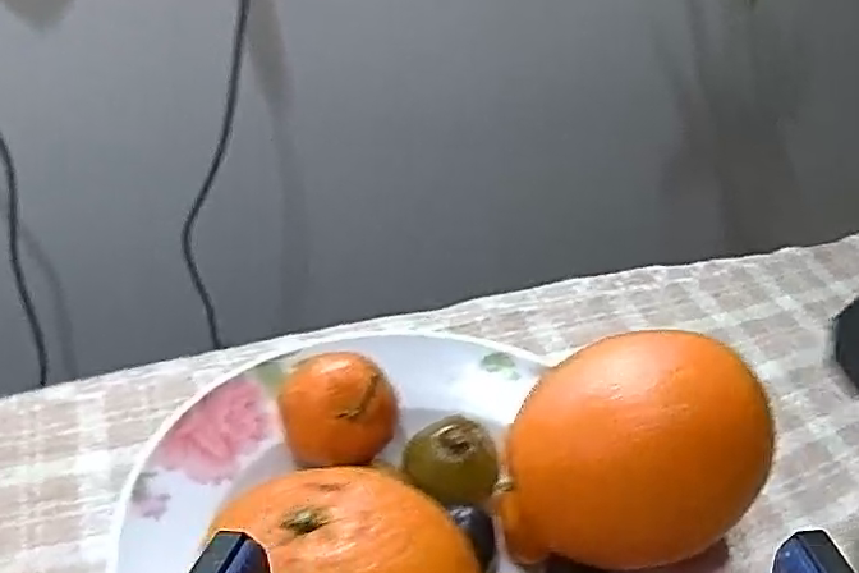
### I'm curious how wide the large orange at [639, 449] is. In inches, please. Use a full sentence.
The large orange at [639, 449] is approximately 2.9 inches in width.

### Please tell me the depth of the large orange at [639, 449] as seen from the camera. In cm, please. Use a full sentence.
The range from the camera to the large orange at [639, 449] is 19.3 centimetres.

